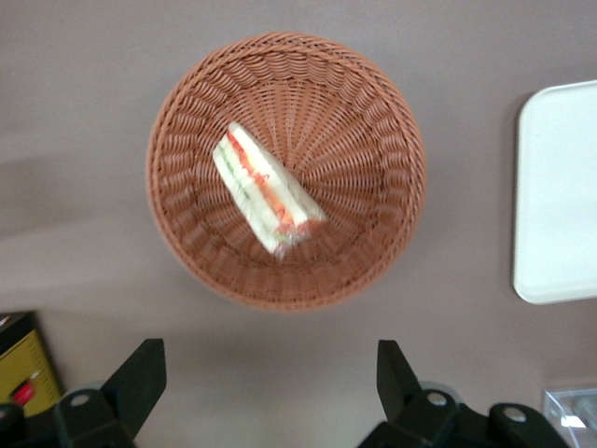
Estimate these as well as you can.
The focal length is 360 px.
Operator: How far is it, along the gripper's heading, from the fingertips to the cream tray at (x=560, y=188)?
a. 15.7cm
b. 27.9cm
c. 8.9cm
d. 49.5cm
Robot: b
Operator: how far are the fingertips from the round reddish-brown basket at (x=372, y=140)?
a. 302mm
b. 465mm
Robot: a
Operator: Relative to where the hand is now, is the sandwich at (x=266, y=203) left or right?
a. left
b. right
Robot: a
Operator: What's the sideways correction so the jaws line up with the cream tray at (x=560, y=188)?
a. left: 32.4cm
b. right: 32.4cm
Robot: b
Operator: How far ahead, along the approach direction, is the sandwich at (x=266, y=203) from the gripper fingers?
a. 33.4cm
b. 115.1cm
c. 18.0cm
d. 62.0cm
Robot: c
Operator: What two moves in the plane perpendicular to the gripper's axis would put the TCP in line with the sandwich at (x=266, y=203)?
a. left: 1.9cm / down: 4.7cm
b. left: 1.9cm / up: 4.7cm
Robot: b
